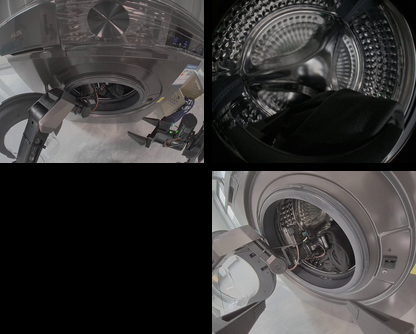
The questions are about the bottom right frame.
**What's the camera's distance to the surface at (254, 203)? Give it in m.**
0.186 meters

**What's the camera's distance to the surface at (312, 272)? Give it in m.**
0.370 meters

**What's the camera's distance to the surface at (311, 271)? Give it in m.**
0.372 meters

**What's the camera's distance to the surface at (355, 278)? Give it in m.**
0.167 meters

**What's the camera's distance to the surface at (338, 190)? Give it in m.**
0.095 meters

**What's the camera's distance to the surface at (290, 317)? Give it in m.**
0.515 meters

